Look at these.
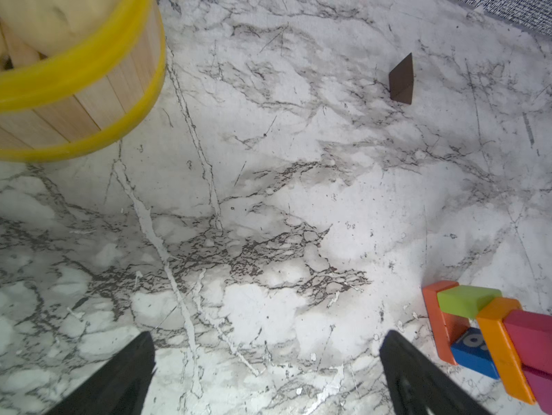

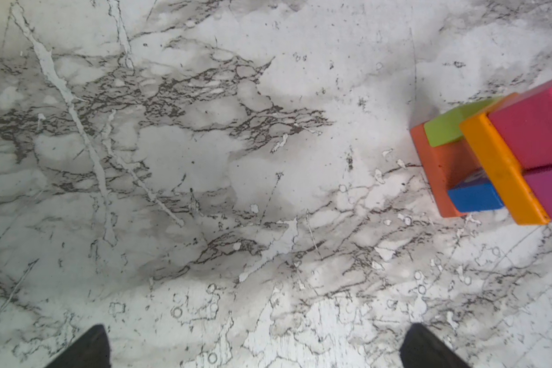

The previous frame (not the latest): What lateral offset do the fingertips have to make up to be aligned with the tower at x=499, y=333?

16.1 cm to the right

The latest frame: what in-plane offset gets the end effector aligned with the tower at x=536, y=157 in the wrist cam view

13.0 cm to the right / 3.3 cm up

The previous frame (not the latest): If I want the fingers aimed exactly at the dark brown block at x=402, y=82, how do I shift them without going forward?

13.7 cm to the right / 9.3 cm up

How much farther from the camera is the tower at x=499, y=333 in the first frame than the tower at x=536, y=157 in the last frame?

2.2 cm

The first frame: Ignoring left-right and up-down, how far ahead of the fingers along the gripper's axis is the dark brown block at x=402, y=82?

19.5 cm

